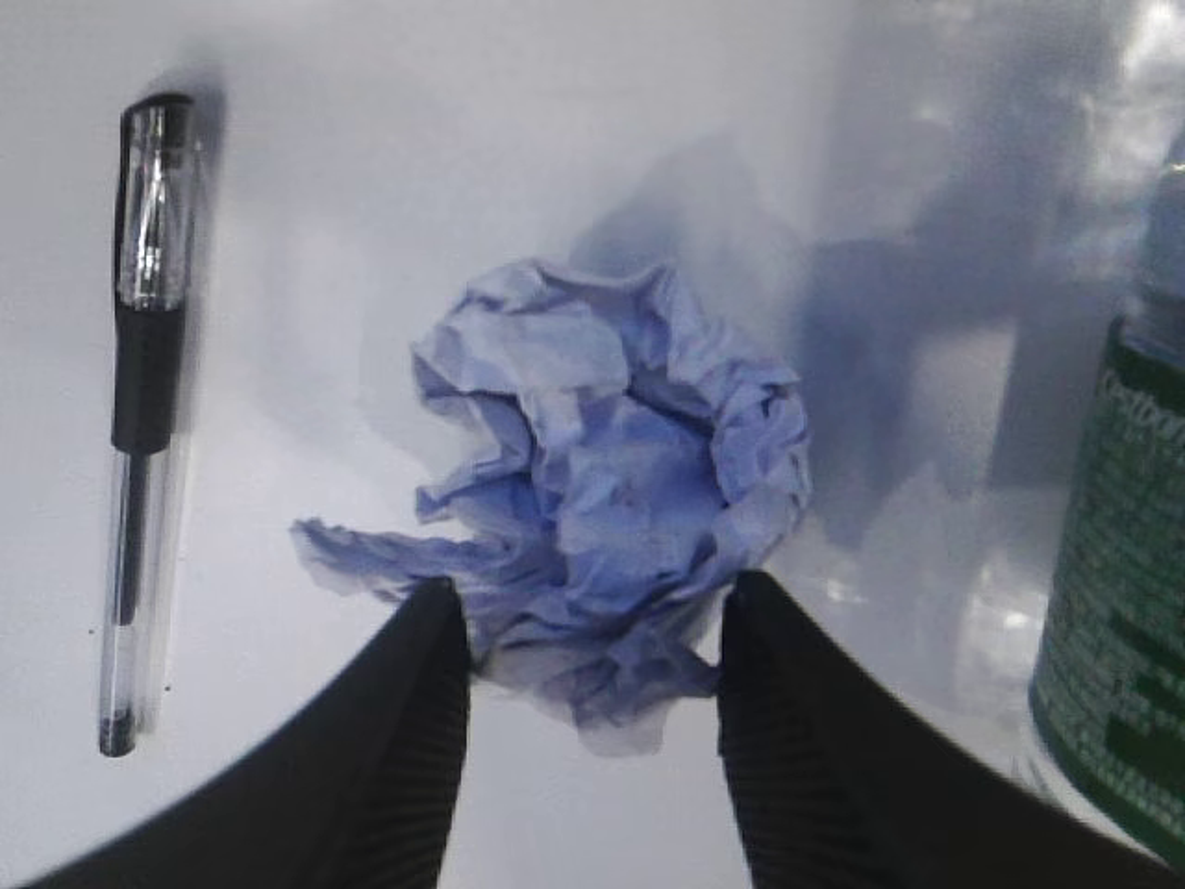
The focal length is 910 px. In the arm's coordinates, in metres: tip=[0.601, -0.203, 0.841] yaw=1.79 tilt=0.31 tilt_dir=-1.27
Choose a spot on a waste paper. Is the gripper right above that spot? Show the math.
Waste paper: pixel (621, 500)
Spot straight below the gripper: (587, 600)
Gap right in the picture ≈ 0.003 m
Gap up in the picture ≈ 0.014 m
Picture right, in the arm's axes = (cos(yaw), sin(yaw)) = (cos(1.79), sin(1.79)) = (-0.217, 0.976)
Picture up, in the arm's axes = (-sin(yaw), cos(yaw)) = (-0.976, -0.217)
Move = gap right × picture right + gap up × picture up = 0.003 × (-0.217, 0.976) + 0.014 × (-0.976, -0.217) = (-0.014, 0.000) m
New position = tip + move = (0.601, -0.203) + (-0.014, 0.000) = (0.587, -0.203) m
Distance to move = √((-0.014)² + 0.000²) = 0.014 m
Lined up (within 0.02 m)? 0.014 < 0.02, so yes
